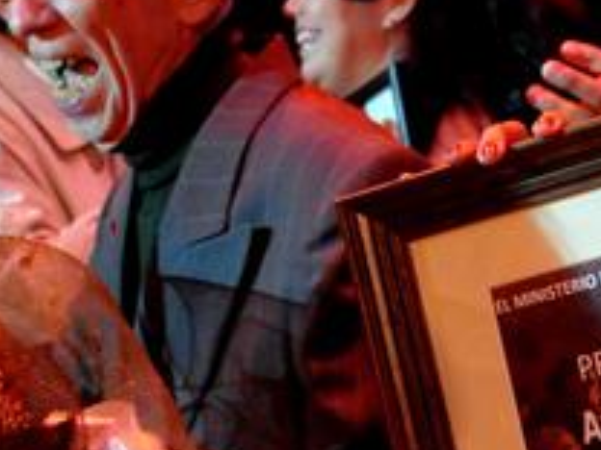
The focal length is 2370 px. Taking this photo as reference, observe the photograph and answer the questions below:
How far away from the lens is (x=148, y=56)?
113 inches

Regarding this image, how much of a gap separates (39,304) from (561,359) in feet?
1.49

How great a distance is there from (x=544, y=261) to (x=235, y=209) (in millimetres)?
768

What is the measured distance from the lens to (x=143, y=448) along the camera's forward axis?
200cm

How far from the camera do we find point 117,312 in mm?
2102

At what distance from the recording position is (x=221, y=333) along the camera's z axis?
2.57 meters

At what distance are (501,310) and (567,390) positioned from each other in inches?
3.6

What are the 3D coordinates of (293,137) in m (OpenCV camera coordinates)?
(-0.01, -0.10, 2.68)

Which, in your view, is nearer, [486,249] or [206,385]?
[486,249]

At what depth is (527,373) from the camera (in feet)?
6.40

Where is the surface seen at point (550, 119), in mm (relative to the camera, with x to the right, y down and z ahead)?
(223, -94, 2113)

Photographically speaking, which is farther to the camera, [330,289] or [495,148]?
[330,289]

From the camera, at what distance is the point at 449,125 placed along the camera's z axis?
3.67 meters

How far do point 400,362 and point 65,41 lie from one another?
0.99 m

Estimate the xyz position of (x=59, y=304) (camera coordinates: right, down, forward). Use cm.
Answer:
(-21, 7, 205)

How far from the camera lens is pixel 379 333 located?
79.4 inches

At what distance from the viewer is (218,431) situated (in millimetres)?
2506

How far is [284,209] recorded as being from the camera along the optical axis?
262 cm

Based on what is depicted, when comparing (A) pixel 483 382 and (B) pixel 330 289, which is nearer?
(A) pixel 483 382

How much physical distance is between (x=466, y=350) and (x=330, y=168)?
25.8 inches

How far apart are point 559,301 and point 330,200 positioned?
664 millimetres
